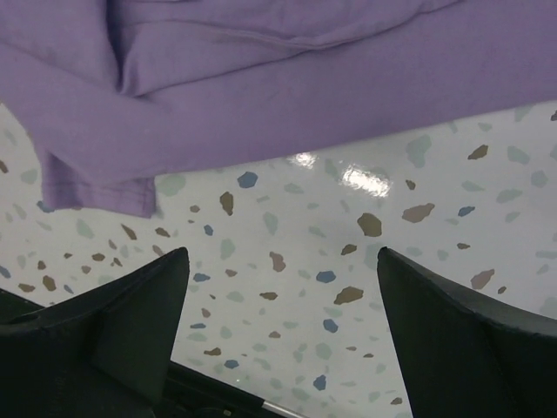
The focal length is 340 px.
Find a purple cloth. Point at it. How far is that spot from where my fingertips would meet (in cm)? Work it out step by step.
Where the fingertips would meet: at (282, 255), depth: about 14.9 cm
Purple cloth: at (130, 91), depth: about 24.0 cm
Forward = object depth - fingertip depth = 24.0 - 14.9 = 9.1 cm
Right of the fingertips: about -10.8 cm
Down from the fingertips: about -10.5 cm
Straight-line distance = sqrt(forward^2 + right^2 + down^2) = sqrt(9.1^2 + (-10.8)^2 + (-10.5)^2) = 17.6 cm
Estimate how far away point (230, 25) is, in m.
0.212
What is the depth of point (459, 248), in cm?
24.8
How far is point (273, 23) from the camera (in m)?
0.207
